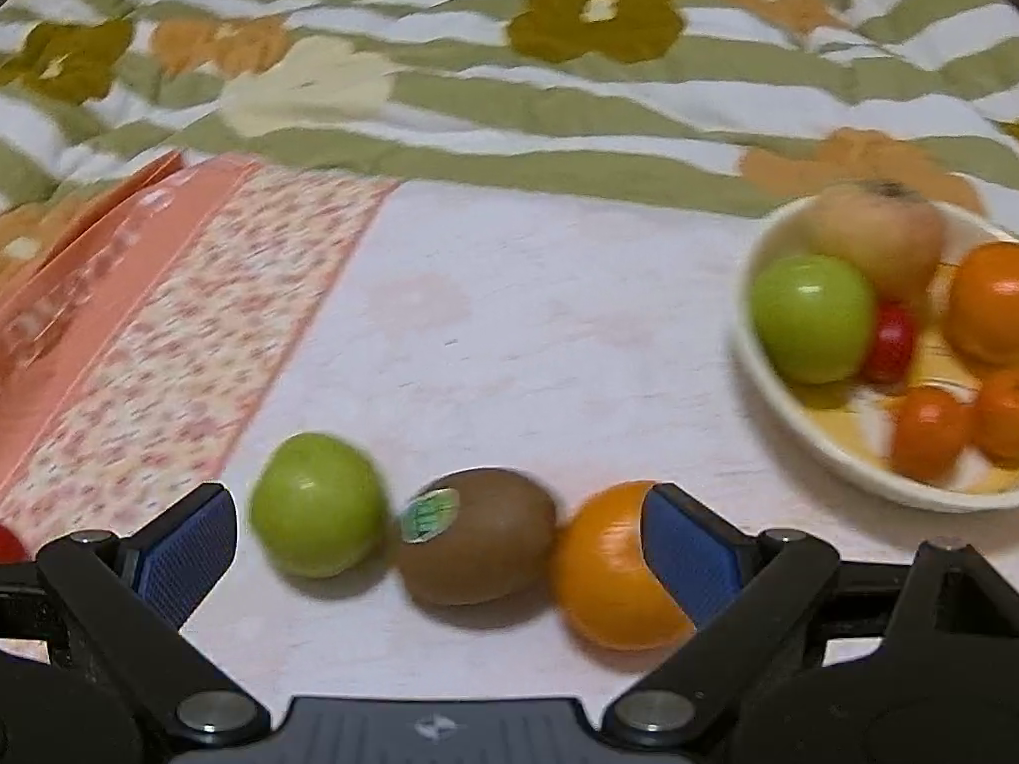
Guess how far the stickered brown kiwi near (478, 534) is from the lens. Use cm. 23.7
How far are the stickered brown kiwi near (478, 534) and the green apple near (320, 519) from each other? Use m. 0.057
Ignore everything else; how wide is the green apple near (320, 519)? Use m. 0.052
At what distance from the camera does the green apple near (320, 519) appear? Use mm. 254
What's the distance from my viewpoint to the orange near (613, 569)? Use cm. 22.3
